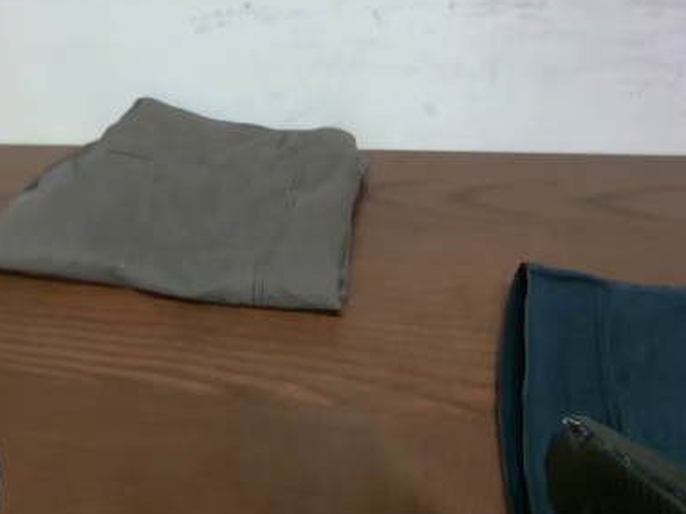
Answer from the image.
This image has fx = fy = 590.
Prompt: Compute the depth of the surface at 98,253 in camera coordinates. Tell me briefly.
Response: The depth is 394mm.

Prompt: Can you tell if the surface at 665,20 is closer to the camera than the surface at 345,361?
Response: No

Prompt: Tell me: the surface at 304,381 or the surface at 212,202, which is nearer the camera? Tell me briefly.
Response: That's the surface at 304,381.

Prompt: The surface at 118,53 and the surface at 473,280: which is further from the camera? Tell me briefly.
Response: My answer is the surface at 118,53.

